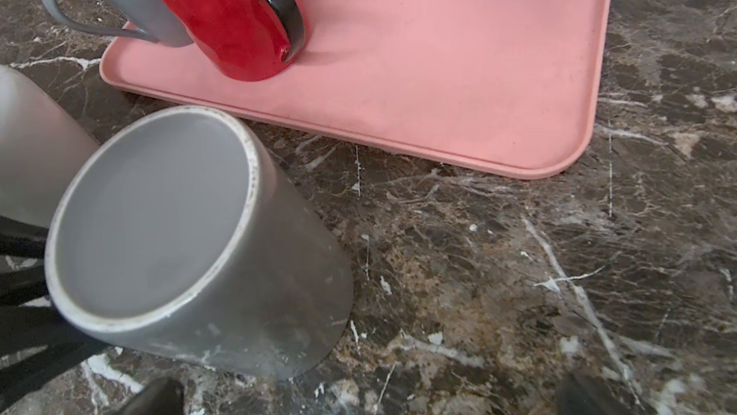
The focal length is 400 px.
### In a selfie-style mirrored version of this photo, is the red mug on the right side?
yes

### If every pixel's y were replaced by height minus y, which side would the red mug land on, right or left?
left

